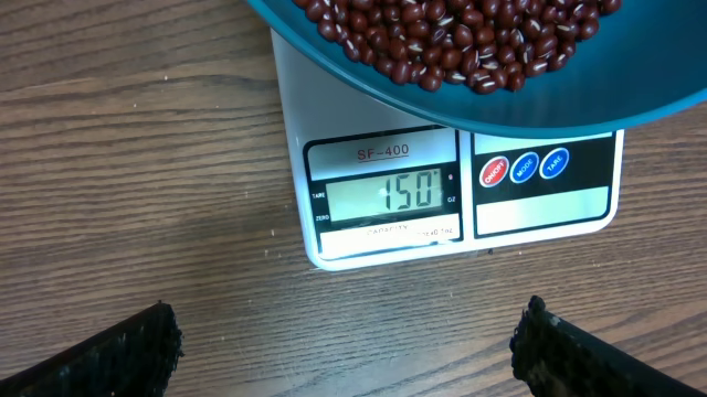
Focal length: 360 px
- physical length of the display at pixel (387,194): 5.2 cm
- object width the display at pixel (387,194): 1.8 cm
- the display at pixel (387,194) vs the blue scoop nearer camera: the blue scoop
